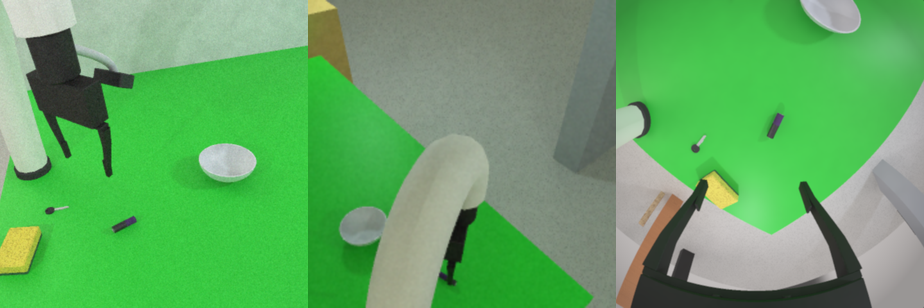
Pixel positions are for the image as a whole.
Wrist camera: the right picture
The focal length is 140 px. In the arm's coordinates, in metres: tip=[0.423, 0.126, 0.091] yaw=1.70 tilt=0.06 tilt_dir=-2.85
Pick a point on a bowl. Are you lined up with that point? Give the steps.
Bowl: pixel (831, 17)
Going straight down, the gripper lands at: (755, 136)
Gap right in the image: about 0.149 m
Gap up in the image: about 0.275 m
Image right, in the arm's axes = (cos(yaw), sin(yaw)) = (cos(1.70), sin(1.70)) = (-0.129, 0.992)
Image up, in the arm's axes = (-sin(yaw), cos(yaw)) = (-0.992, -0.129)
Move = gap right * image right + gap up * image up = 0.149 * (-0.129, 0.992) + 0.275 * (-0.992, -0.129) = (-0.292, 0.112) m
Target = tip + move = (0.423, 0.126) + (-0.292, 0.112) = (0.131, 0.238) m
Distance to move = sqrt((-0.292)^2 + 0.112^2) = 0.313 m
Lined up (within 0.02 m)? 0.313 >= 0.02, so no
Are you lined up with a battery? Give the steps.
Battery: pixel (775, 125)
Going straight down, the gripper lands at: (755, 136)
Gap right in the image: about 0.036 m
Gap up in the image: about 0.027 m
Image right, in the arm's axes = (cos(yaw), sin(yaw)) = (cos(1.70), sin(1.70)) = (-0.129, 0.992)
Image up, in the arm's axes = (-sin(yaw), cos(yaw)) = (-0.992, -0.129)
Move = gap right * image right + gap up * image up = 0.036 * (-0.129, 0.992) + 0.027 * (-0.992, -0.129) = (-0.031, 0.032) m
Target = tip + move = (0.423, 0.126) + (-0.031, 0.032) = (0.392, 0.158) m
Distance to move = sqrt((-0.031)^2 + 0.032^2) = 0.045 m
Lined up (within 0.02 m)? 0.045 >= 0.02, so no
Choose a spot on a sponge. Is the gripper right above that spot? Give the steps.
Sponge: pixel (720, 191)
Going straight down, the gripper lands at: (755, 136)
Gap right in the image: about -0.077 m
Gap up in the image: about -0.121 m
Image right, in the arm's axes = (cos(yaw), sin(yaw)) = (cos(1.70), sin(1.70)) = (-0.129, 0.992)
Image up, in the arm's axes = (-sin(yaw), cos(yaw)) = (-0.992, -0.129)
Move = gap right * image right + gap up * image up = -0.077 * (-0.129, 0.992) + (-0.121) * (-0.992, -0.129) = (0.130, -0.061) m
Target = tip + move = (0.423, 0.126) + (0.130, -0.061) = (0.553, 0.065) m
Distance to move = sqrt(0.130^2 + (-0.061)^2) = 0.144 m
Lined up (within 0.02 m)? 0.144 >= 0.02, so no
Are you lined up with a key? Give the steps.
Key: pixel (696, 146)
Going straight down, the gripper lands at: (755, 136)
Gap right in the image: about -0.126 m
Gap up in the image: about -0.023 m
Image right, in the arm's axes = (cos(yaw), sin(yaw)) = (cos(1.70), sin(1.70)) = (-0.129, 0.992)
Image up, in the arm's axes = (-sin(yaw), cos(yaw)) = (-0.992, -0.129)
Move = gap right * image right + gap up * image up = -0.126 * (-0.129, 0.992) + (-0.023) * (-0.992, -0.129) = (0.039, -0.122) m
Target = tip + move = (0.423, 0.126) + (0.039, -0.122) = (0.462, 0.004) m
Distance to move = sqrt(0.039^2 + (-0.122)^2) = 0.128 m
Lined up (within 0.02 m)? 0.128 >= 0.02, so no
